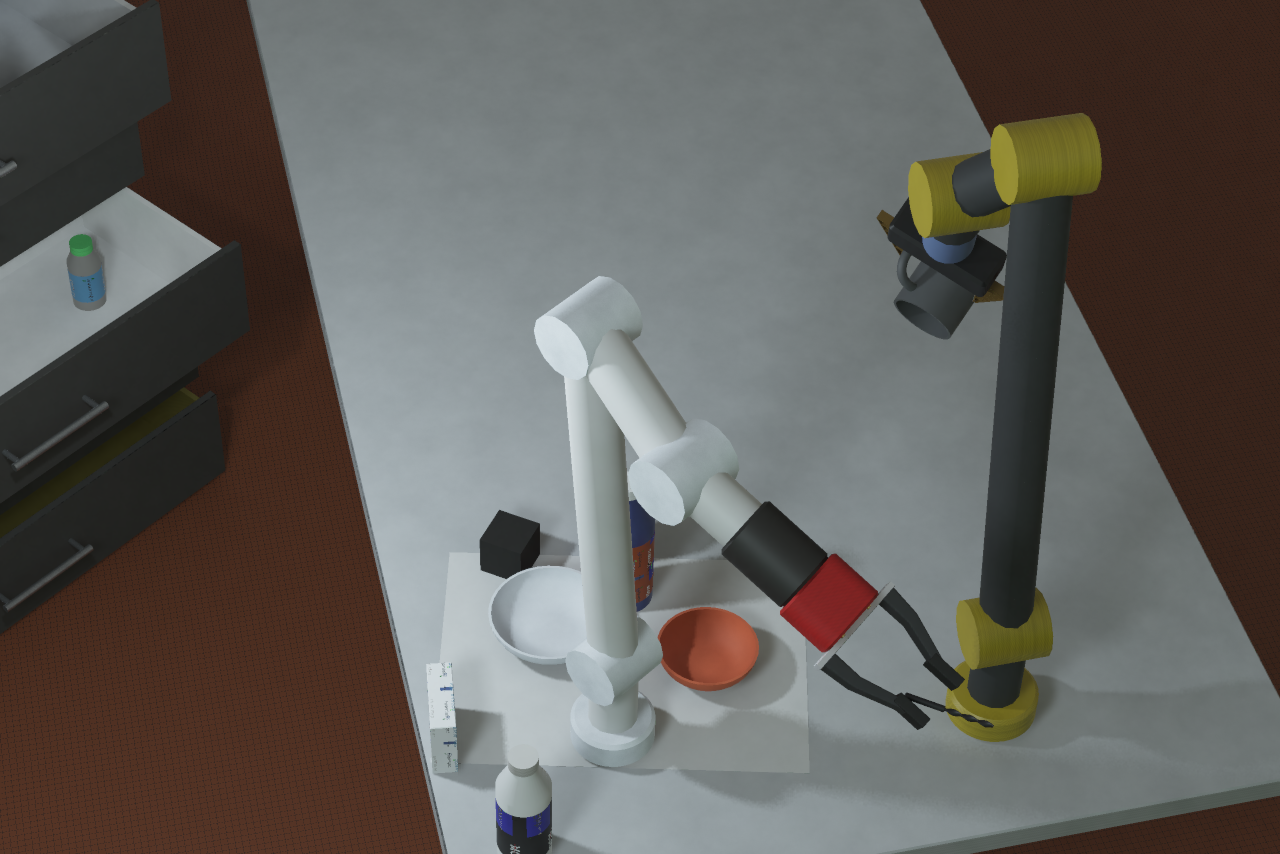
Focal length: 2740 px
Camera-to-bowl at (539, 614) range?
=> 294 centimetres
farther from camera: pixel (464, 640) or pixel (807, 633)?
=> pixel (464, 640)
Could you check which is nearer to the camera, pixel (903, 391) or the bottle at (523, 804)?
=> the bottle at (523, 804)
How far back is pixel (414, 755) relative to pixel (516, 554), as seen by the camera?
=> 64 centimetres
